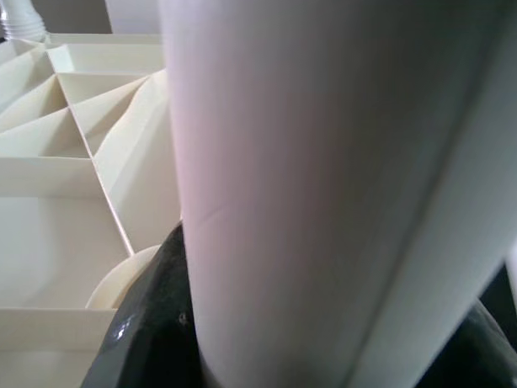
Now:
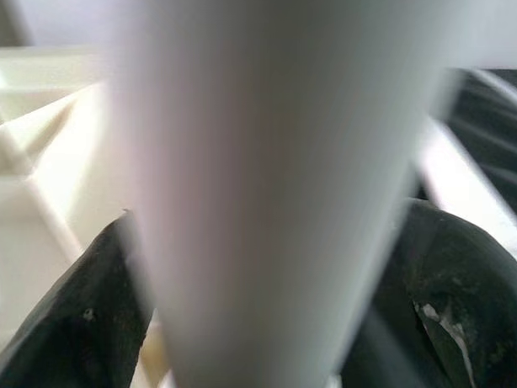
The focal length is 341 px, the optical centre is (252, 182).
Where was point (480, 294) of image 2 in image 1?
on the gripper
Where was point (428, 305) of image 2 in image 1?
on the gripper
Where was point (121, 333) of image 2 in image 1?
on the gripper
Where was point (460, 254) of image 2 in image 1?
on the gripper
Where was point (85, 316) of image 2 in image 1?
on the gripper
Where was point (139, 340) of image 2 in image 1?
on the gripper
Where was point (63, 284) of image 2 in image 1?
on the gripper
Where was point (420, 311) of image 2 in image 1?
on the gripper
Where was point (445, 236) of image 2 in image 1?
on the gripper
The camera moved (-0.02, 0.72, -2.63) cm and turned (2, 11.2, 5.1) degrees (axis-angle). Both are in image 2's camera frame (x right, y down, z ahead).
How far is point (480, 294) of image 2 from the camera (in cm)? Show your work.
Match in image 1: it moves with the camera, so can't triangulate
Depth ≈ 6.3 cm
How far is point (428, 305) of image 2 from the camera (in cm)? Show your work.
Match in image 1: it moves with the camera, so can't triangulate
Depth ≈ 7.2 cm
